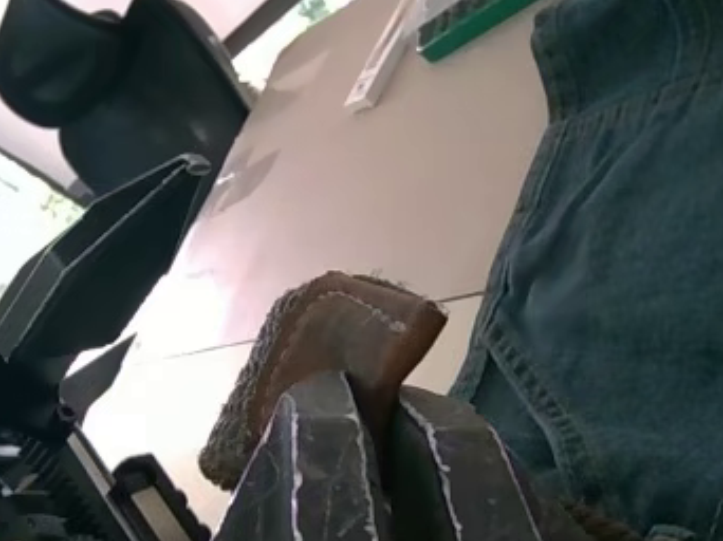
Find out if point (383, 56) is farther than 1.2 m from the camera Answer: No
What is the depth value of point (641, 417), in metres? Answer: 0.26
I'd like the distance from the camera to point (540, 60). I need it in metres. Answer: 0.40
